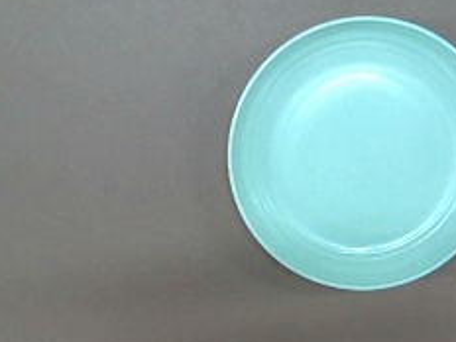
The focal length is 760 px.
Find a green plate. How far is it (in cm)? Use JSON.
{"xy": [366, 138], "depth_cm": 56.3}
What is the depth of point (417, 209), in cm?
57.1
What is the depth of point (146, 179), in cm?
57.2
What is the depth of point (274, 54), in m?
0.533
